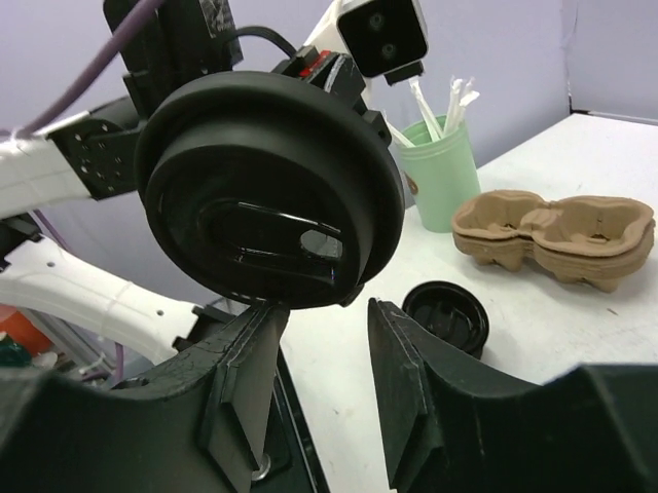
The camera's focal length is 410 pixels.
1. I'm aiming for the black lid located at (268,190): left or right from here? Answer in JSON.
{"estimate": "left"}
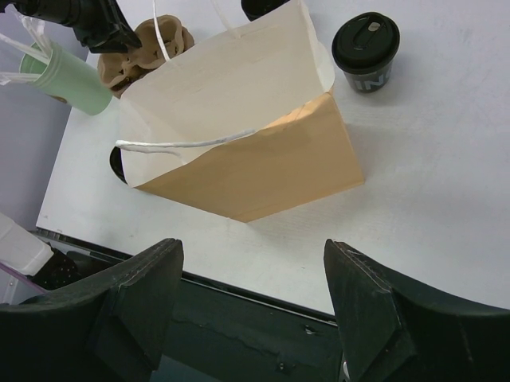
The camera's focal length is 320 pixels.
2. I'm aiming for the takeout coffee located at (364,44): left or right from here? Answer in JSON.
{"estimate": "right"}
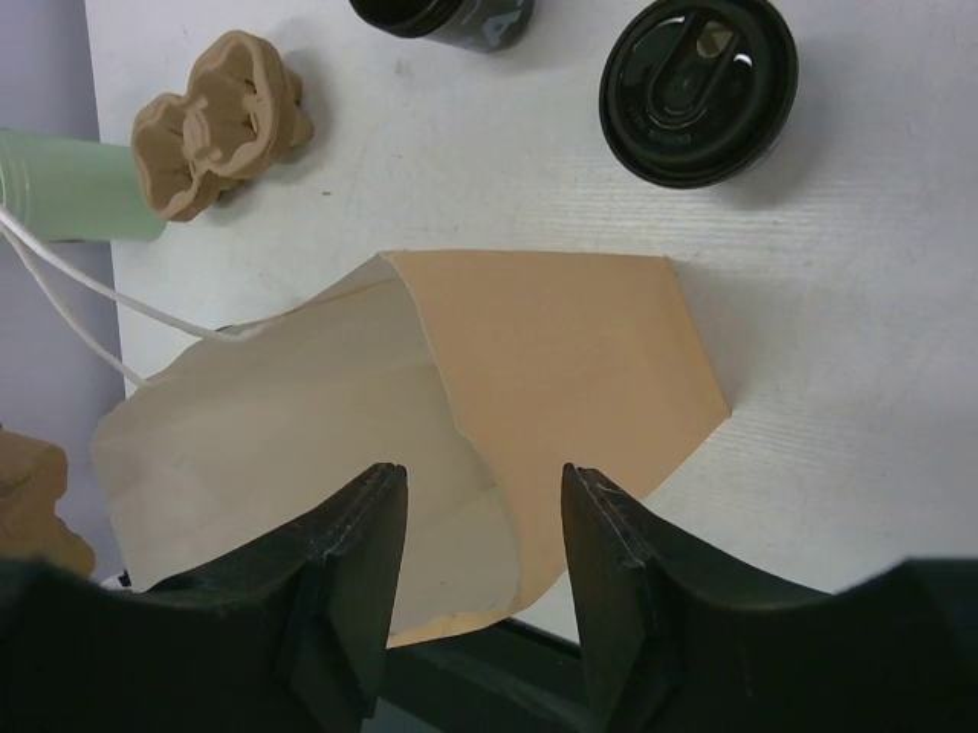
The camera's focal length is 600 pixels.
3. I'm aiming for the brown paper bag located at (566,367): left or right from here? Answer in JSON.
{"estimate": "right"}
